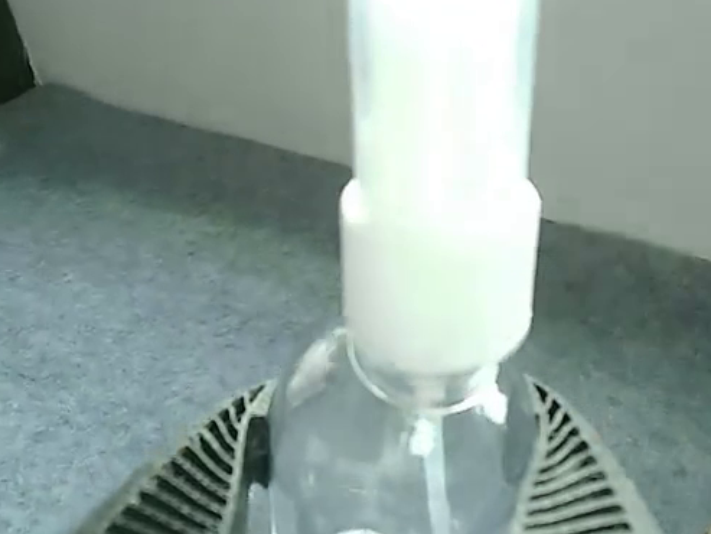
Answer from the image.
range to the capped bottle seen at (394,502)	0.100 m
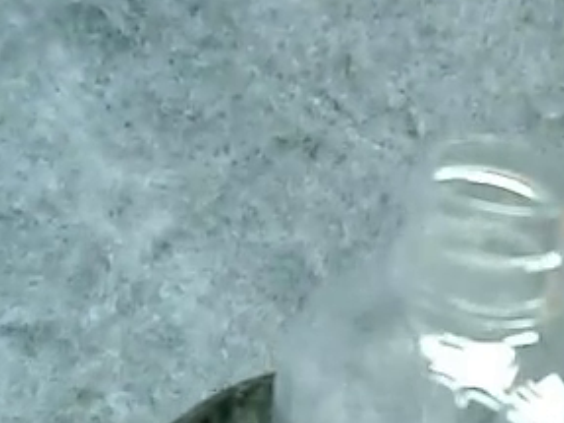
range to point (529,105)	0.222 m
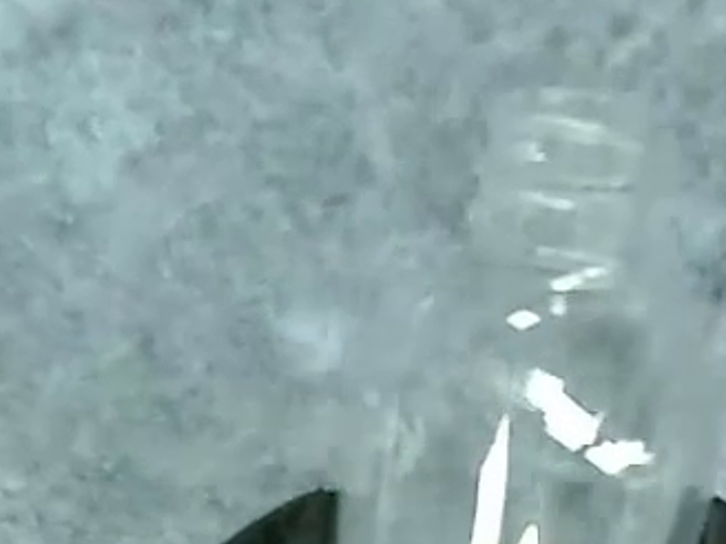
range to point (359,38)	0.114 m
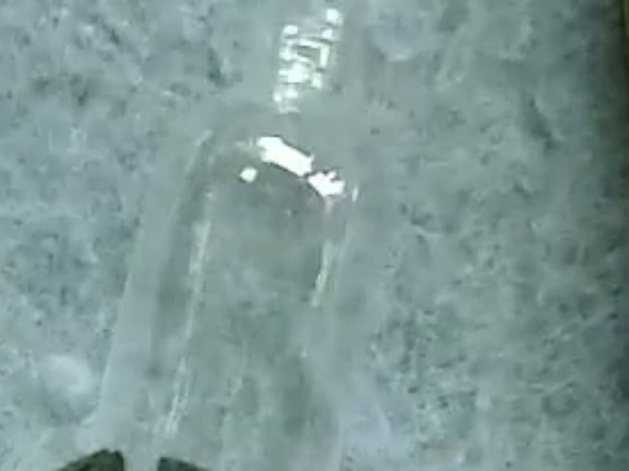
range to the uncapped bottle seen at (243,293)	0.196 m
